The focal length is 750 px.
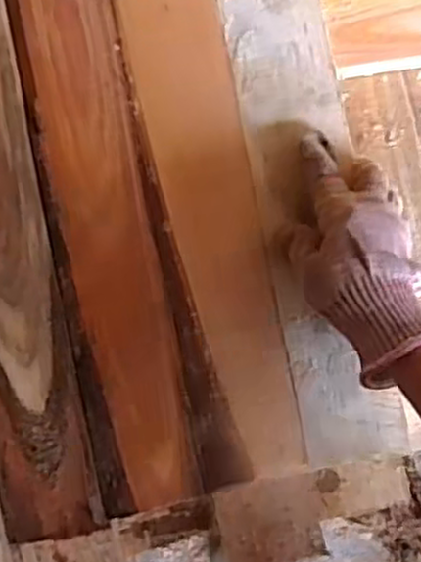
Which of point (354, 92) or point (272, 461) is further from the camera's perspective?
point (354, 92)

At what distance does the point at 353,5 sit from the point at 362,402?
294mm

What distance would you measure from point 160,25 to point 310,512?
1.183 ft

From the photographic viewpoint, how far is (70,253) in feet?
1.715

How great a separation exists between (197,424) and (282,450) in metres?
0.061

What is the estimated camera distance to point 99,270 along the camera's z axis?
1.711ft

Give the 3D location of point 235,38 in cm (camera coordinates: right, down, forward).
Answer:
(1.9, -16.7, 54.4)

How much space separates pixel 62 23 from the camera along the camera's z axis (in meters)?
0.544

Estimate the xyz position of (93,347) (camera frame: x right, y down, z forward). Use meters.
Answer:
(-0.078, 0.046, 0.516)

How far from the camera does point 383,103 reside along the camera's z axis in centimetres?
57.7

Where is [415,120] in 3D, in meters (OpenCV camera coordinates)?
(0.158, -0.121, 0.577)

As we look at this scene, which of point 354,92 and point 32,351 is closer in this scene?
point 32,351

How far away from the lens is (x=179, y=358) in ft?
1.684

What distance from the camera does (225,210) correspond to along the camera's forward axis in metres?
0.529

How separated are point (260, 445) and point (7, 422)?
0.557 ft

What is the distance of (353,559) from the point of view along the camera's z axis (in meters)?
1.151

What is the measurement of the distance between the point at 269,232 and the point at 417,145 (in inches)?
5.66

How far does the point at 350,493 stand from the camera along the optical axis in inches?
20.99

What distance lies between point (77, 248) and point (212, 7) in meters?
0.193

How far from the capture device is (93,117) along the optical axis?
0.535 meters
